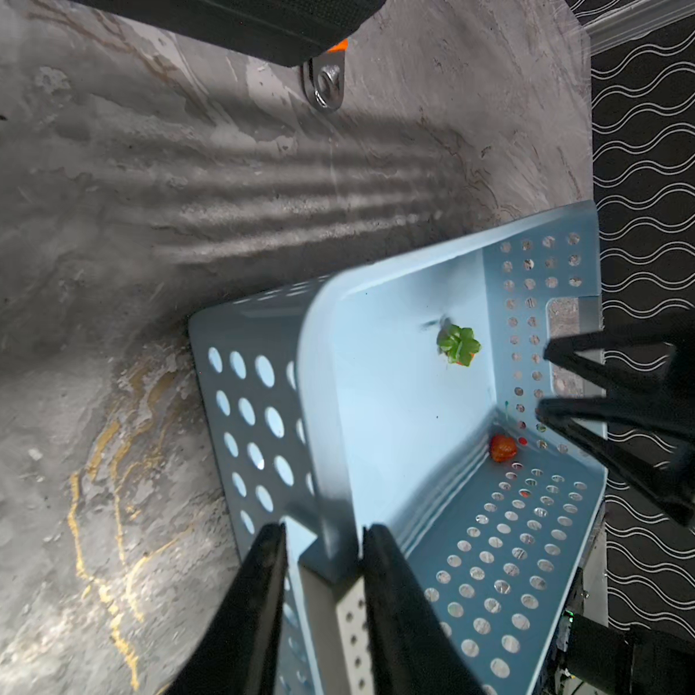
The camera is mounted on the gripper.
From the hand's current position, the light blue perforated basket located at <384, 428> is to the right.
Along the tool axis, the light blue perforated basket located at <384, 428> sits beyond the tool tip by 0.13m.
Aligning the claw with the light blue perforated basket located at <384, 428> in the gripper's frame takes 0.03m right and 0.07m down.
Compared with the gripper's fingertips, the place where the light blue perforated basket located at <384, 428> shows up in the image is higher.
